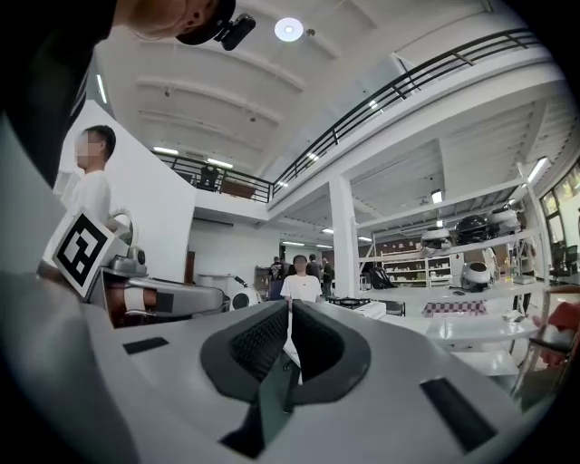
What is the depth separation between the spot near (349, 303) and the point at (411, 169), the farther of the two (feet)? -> 3.3
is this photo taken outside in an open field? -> no, it's inside a large room with a white ceiling and lights.
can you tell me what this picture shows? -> a wide fisheye view from a gripper with dark jaws in a big white workshop-like room, with a few people, shelves, tables and an upper level with a black railing.
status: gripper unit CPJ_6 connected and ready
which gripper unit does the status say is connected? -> unit CPJ_6
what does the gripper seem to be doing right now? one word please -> gripping
